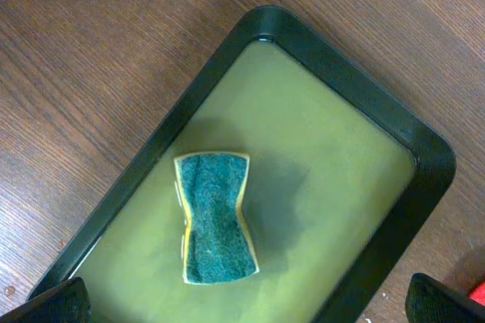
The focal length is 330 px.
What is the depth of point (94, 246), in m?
0.239
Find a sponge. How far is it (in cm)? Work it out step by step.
Pixel: (220, 255)
Edge pixels: (211, 152), (221, 283)
Apparent span = √((221 - 211)² + (283 - 152)²) = 131 px
Actual span ≈ 9.0 cm
Distance from the camera = focal length · actual span / apparent span = 330 · 9.0 / 131 = 22.7 cm
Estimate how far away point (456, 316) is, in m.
0.074
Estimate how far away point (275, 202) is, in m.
0.256
